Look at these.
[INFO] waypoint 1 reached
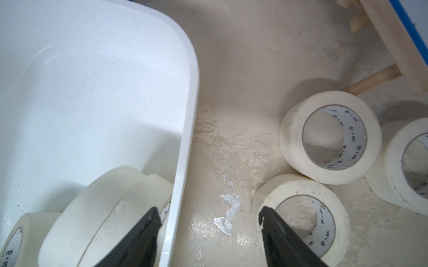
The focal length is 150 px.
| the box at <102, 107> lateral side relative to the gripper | Left |
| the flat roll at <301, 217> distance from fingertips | 8 in |
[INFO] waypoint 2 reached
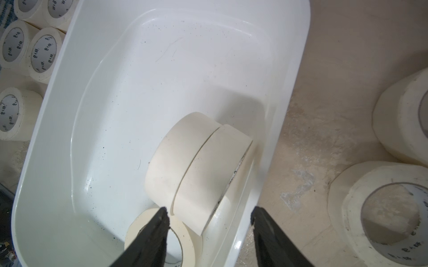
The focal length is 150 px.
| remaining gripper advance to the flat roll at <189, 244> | 2 in |
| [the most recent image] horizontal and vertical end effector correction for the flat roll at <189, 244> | 1 in left, then 5 in down |
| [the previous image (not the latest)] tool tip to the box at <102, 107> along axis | 7 in |
